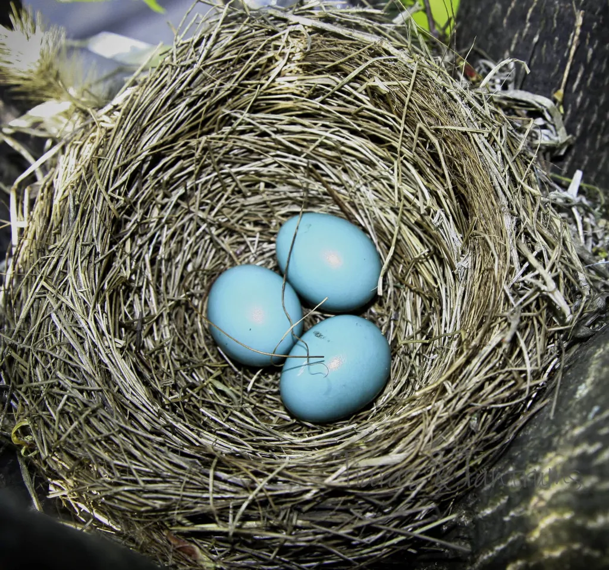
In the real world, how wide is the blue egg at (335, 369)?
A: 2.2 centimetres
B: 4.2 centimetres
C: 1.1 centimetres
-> A
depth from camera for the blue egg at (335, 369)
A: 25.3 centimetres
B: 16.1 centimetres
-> B
